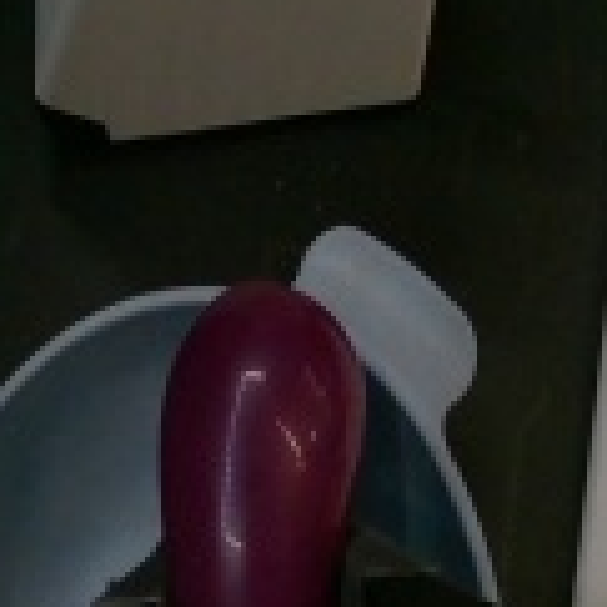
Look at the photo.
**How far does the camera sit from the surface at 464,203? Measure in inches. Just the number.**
9.2

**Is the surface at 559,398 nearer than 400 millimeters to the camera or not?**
yep

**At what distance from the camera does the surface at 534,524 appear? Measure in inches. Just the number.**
8.2

